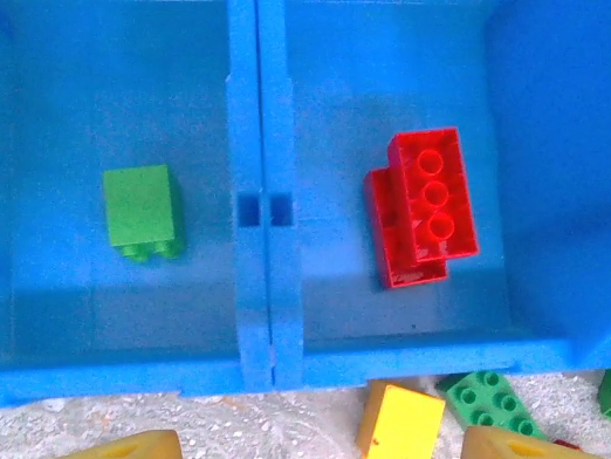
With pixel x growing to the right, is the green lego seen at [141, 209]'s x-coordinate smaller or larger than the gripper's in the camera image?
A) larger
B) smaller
B

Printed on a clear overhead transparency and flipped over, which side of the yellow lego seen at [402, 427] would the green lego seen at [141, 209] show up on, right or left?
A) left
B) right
B

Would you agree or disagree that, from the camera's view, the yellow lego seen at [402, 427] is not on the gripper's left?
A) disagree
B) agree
B

